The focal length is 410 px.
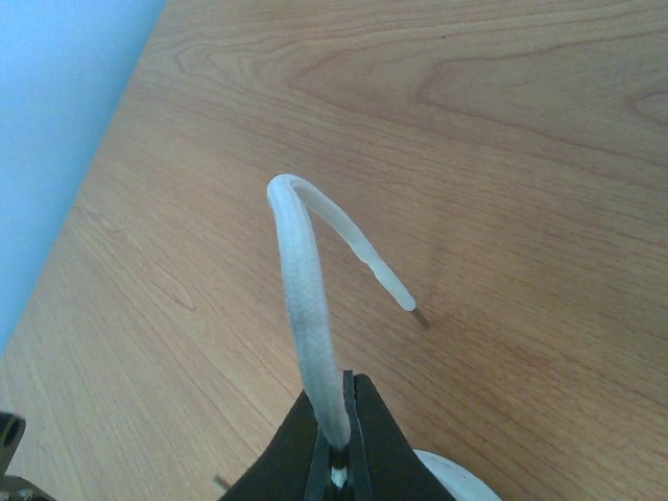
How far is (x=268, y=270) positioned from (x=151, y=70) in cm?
33.1

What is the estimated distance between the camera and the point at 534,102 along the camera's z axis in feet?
0.533

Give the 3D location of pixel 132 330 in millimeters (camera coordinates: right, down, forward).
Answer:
(-159, 63, 318)

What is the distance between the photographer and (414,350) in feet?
0.552

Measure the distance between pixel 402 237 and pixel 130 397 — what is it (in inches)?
9.36

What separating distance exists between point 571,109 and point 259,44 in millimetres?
239

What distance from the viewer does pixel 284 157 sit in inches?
10.03

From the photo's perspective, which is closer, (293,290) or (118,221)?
(293,290)

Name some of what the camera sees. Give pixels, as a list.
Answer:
- lace (303, 303)

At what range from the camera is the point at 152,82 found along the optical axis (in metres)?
0.428

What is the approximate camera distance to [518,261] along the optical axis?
0.152 metres

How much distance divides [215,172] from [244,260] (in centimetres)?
8.6

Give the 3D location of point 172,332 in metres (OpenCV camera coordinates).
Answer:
(-0.112, 0.057, 0.282)

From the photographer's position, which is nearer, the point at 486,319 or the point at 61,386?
the point at 486,319

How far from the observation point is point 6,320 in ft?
1.730

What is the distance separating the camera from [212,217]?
289 millimetres

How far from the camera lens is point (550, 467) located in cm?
12.9

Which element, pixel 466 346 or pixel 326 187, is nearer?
pixel 466 346
